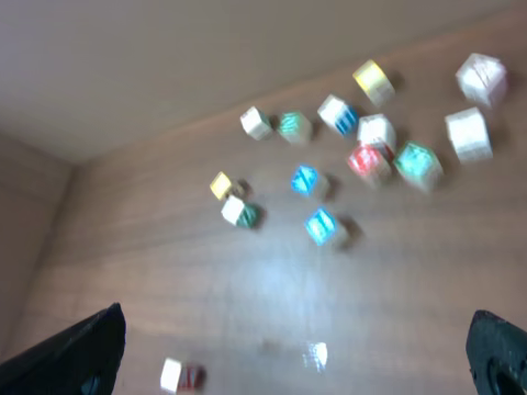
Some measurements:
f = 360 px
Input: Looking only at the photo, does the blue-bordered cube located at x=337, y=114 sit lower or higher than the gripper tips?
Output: Higher.
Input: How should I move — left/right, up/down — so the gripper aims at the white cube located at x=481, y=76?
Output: Right: 18.3cm, then up: 3.4cm.
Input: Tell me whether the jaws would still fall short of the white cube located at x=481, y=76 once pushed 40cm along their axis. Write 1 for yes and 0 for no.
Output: 0
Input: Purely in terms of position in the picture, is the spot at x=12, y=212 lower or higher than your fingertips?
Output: Higher.
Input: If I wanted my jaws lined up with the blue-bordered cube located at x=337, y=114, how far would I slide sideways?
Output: Right: 4.8cm.
